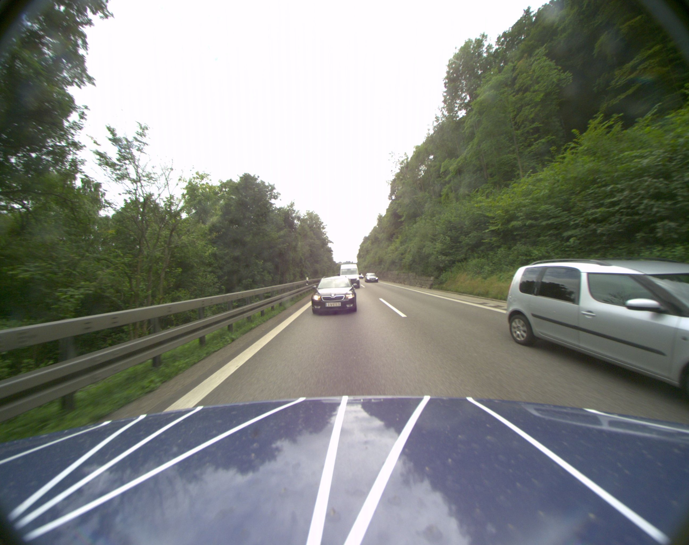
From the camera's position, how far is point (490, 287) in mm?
6138

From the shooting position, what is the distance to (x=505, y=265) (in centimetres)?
1399

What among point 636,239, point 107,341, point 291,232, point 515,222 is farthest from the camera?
point 291,232

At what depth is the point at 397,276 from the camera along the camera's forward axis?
33.0 meters

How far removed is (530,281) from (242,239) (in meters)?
20.2

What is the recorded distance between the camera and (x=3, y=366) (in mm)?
2183

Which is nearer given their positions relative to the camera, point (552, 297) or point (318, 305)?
point (552, 297)

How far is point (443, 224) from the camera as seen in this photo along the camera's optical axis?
20.9m

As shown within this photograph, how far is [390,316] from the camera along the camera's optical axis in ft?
29.1

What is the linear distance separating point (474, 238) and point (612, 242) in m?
8.82

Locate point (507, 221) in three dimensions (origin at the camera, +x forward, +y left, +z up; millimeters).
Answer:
(15339, -10275, 3426)

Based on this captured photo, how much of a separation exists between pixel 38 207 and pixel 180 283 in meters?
5.92

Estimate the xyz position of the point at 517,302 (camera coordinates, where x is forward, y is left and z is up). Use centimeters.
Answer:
(476, -338, -55)

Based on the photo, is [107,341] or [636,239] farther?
[636,239]

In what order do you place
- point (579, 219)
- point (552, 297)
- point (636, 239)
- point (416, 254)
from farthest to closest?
point (416, 254) → point (579, 219) → point (636, 239) → point (552, 297)

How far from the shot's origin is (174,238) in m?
12.1

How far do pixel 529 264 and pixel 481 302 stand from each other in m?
9.20

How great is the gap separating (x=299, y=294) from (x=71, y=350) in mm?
12019

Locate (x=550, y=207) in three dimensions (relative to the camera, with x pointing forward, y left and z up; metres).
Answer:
(11.11, -9.38, 3.09)

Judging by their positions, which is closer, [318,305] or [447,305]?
[318,305]

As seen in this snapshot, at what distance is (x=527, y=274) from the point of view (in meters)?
4.97

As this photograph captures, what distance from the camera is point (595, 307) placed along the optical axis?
387 cm

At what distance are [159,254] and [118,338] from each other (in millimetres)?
10448
